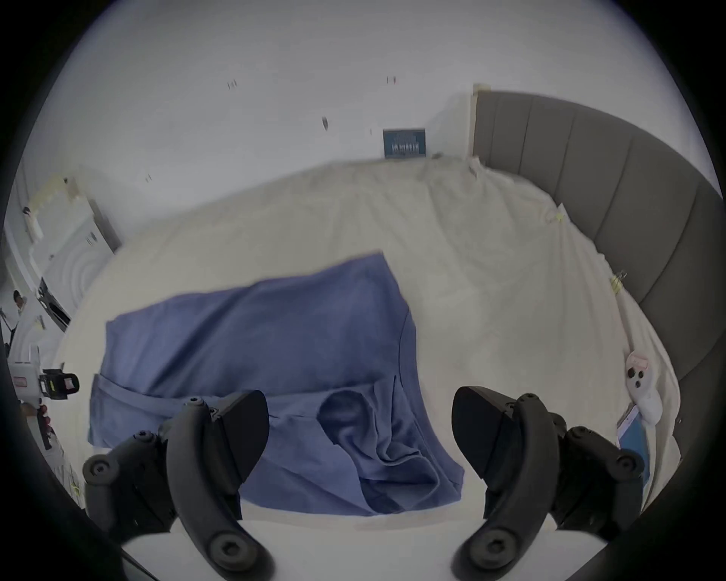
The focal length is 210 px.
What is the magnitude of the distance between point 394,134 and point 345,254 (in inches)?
27.86

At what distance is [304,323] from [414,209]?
0.299 m

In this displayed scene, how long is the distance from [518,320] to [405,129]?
33.18 inches

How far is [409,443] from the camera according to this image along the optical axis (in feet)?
0.518

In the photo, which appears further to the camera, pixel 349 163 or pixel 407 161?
pixel 349 163

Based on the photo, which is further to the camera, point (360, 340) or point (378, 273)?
point (378, 273)

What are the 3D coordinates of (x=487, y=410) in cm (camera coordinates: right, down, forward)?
(5.2, 5.0, 7.1)

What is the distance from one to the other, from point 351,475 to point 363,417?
56 mm

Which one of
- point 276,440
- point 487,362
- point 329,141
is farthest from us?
point 329,141

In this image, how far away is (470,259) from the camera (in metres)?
0.284

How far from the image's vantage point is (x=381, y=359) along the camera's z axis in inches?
8.32

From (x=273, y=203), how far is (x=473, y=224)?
0.495 m

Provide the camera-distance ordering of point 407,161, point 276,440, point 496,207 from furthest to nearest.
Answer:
point 407,161
point 496,207
point 276,440

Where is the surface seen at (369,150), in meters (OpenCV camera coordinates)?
(0.026, -0.577, 0.762)

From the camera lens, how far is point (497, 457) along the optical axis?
5.5cm

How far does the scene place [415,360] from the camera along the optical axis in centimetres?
20.9

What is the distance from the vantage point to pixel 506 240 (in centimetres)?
30.0

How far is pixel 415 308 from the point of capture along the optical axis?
25.0cm

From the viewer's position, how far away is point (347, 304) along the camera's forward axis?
24.3 cm

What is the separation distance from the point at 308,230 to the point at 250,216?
234 millimetres

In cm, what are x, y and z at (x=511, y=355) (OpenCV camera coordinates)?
(16.0, 7.0, 19.1)

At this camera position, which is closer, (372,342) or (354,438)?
(354,438)

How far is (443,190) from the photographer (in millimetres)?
441
